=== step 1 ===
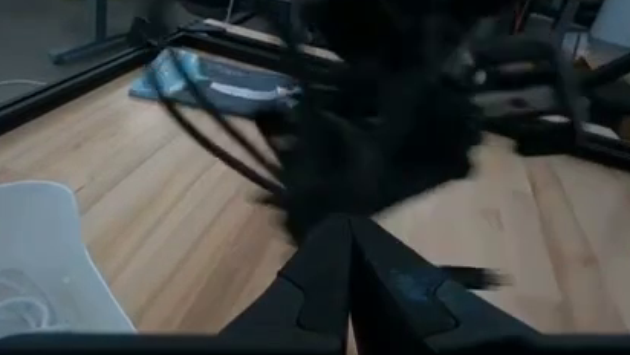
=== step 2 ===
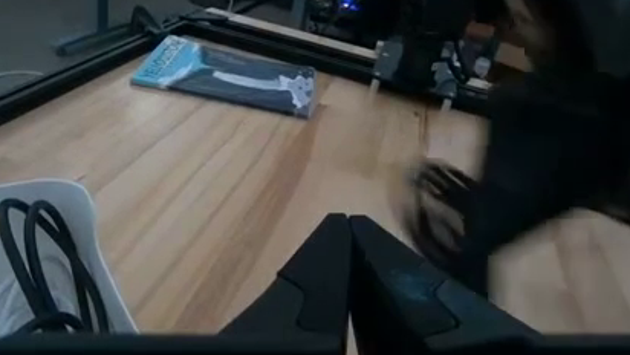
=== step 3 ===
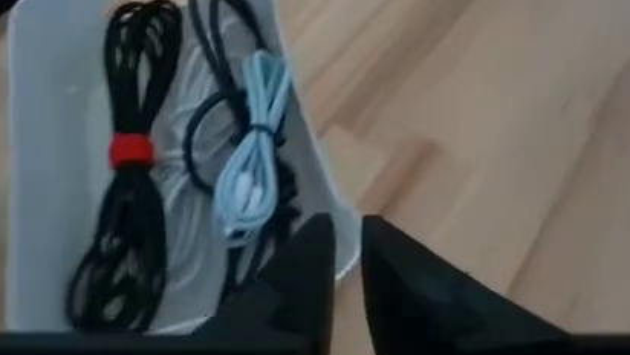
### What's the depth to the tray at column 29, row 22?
25.3 cm.

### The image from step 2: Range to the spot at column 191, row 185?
43.5 cm.

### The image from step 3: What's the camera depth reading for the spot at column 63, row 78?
28.1 cm.

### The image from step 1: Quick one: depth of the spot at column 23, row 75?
254.7 cm.

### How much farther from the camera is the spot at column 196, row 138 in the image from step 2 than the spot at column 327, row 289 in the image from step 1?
43.8 cm.

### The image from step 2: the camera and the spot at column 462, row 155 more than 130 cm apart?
No.

